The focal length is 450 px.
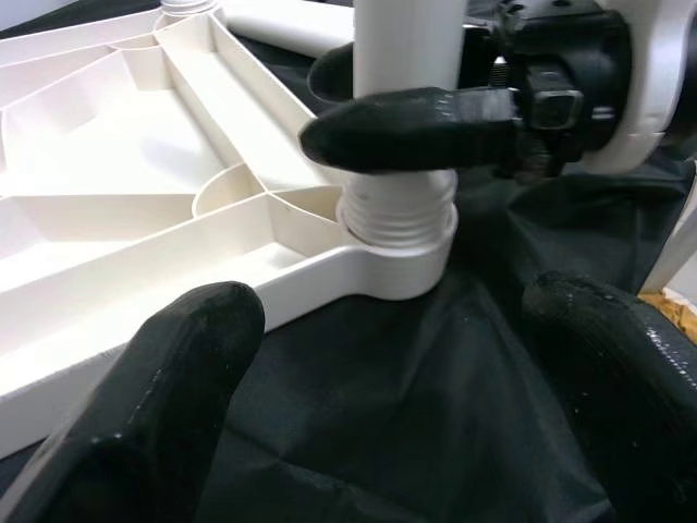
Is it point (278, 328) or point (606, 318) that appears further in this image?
point (278, 328)

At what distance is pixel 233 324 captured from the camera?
0.083m

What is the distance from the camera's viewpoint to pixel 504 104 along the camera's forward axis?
0.426ft

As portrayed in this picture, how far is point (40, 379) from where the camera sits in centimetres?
13.8

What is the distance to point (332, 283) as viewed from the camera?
0.623 ft

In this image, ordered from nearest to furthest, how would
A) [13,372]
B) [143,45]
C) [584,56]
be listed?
[584,56]
[13,372]
[143,45]

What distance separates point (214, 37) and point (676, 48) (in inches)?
13.12

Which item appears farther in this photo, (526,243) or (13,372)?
(526,243)

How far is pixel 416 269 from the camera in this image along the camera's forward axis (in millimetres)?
189

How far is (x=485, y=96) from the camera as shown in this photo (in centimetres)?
13.1

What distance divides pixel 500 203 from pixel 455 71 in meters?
0.113

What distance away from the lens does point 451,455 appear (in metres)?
0.159

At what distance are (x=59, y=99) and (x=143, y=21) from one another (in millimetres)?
102

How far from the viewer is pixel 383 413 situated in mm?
169

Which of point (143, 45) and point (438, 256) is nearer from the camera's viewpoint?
point (438, 256)

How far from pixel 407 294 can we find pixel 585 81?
108 mm

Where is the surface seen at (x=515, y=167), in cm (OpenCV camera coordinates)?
(5.3, -3.2, 14.5)

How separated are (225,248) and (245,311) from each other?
11.9 cm

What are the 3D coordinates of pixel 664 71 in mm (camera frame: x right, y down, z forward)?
(87, -55, 122)

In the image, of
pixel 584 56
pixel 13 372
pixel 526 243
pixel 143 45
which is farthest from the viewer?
pixel 143 45

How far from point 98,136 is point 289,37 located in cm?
17.4

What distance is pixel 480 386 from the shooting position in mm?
178

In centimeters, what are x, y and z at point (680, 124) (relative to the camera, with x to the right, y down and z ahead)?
(9.9, -4.3, 13.2)
